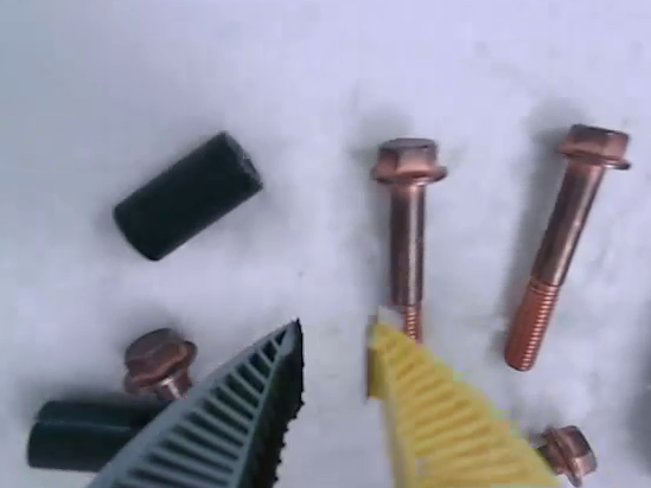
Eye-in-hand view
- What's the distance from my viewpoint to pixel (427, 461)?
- 0.089 meters
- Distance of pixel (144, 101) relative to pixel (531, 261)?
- 0.120 meters
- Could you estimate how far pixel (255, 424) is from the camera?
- 0.094 meters
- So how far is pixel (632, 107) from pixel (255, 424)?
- 0.135 meters
